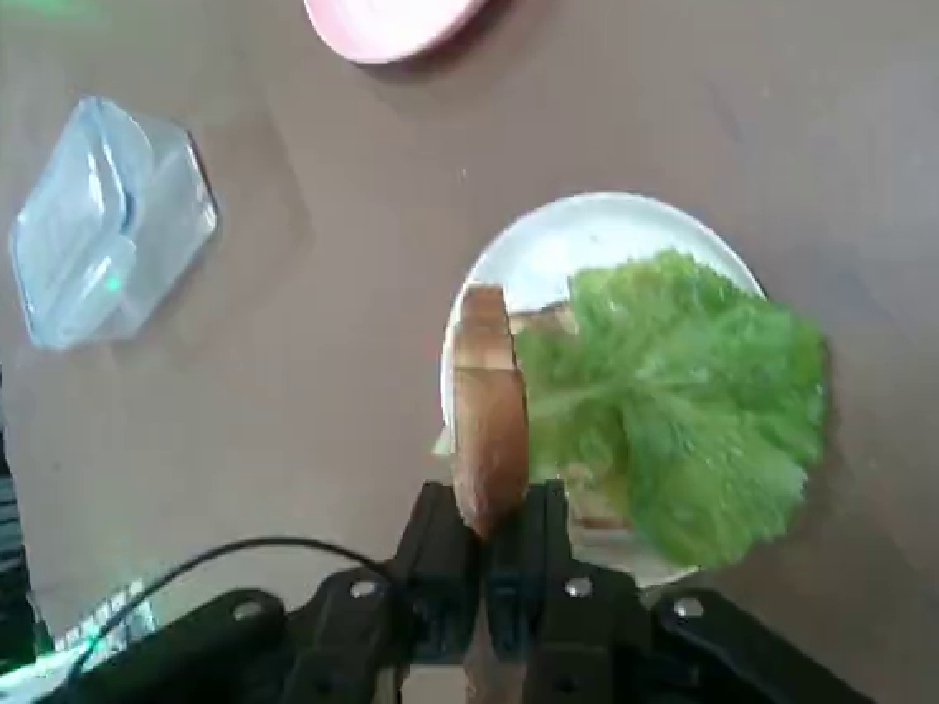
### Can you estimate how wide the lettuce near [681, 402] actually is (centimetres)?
around 13.1 cm

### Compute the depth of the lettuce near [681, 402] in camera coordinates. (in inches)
around 9.8 in

